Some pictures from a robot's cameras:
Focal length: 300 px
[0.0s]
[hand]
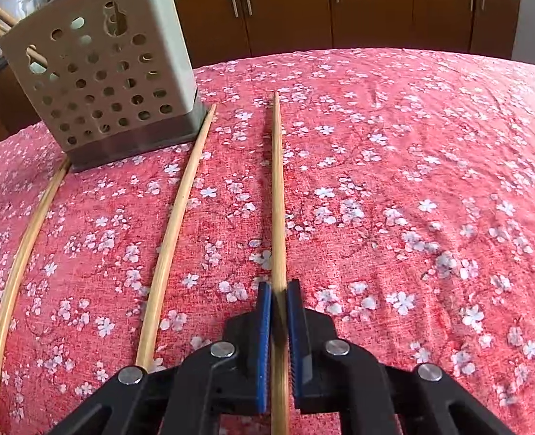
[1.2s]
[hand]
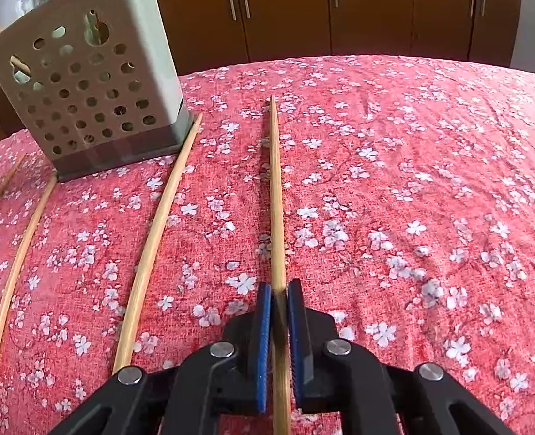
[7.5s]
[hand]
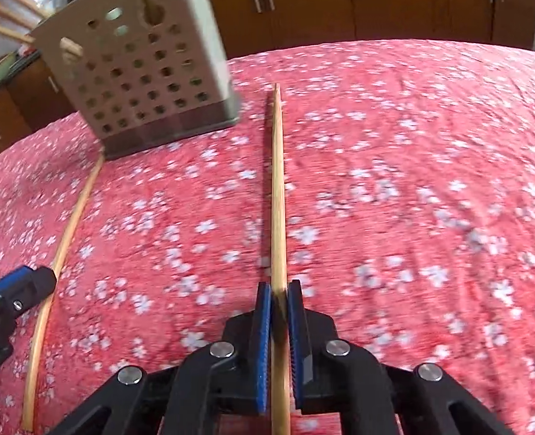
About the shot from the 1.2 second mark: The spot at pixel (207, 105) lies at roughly twenty-six centimetres from the camera.
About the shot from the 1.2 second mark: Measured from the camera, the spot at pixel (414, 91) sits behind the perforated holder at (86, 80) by eight centimetres.
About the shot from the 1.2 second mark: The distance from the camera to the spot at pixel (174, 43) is one hundred twelve centimetres.
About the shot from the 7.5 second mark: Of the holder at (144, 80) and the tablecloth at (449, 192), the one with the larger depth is the holder.
